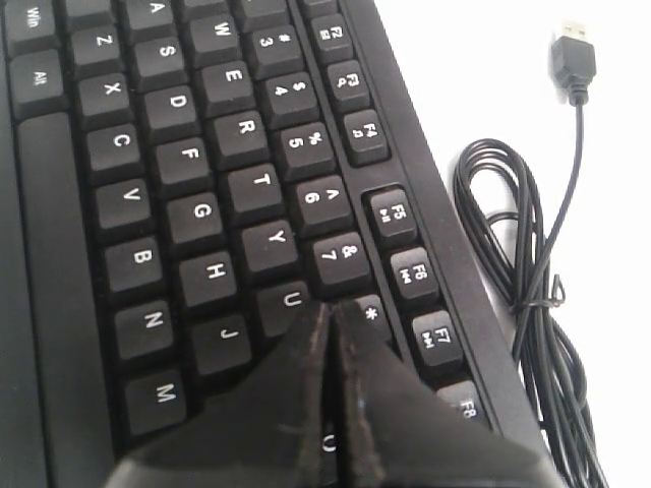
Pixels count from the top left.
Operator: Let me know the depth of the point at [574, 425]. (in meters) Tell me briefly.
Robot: From where the picture was taken, the point at [574, 425] is about 0.147m away.
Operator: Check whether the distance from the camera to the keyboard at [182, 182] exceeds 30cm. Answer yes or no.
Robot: no
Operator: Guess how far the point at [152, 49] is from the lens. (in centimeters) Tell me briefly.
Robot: Relative to the camera, the point at [152, 49] sits at a depth of 16.6cm.
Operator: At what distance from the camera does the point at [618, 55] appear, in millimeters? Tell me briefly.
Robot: The distance between the lens and the point at [618, 55] is 204mm.
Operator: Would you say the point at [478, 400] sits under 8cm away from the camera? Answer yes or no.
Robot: no
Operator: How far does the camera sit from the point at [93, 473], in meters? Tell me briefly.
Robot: Looking through the camera, the point at [93, 473] is about 0.127m away.
